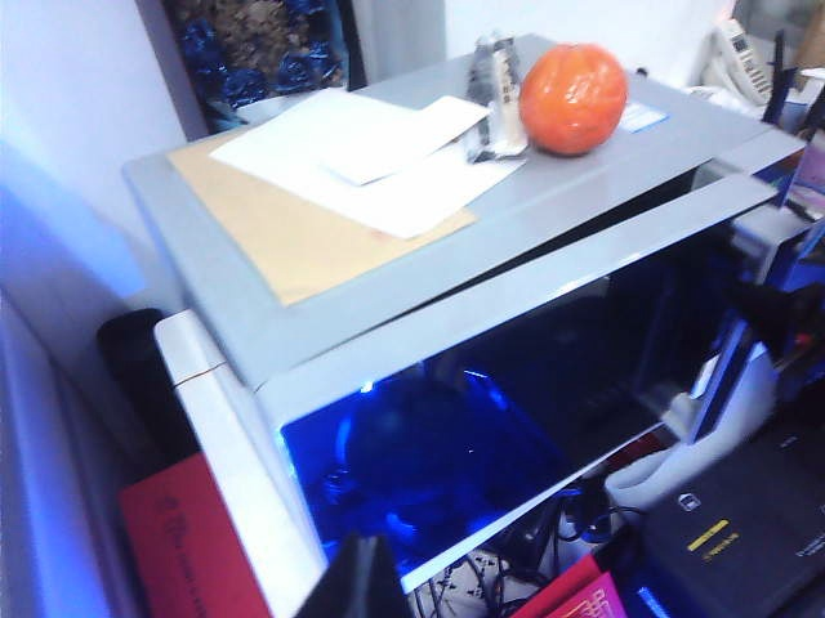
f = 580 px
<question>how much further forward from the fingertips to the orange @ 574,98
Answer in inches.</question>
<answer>14.2</answer>
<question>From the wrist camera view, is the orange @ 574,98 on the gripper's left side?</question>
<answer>Nope.</answer>
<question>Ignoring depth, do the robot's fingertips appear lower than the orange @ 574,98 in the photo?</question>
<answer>Yep.</answer>
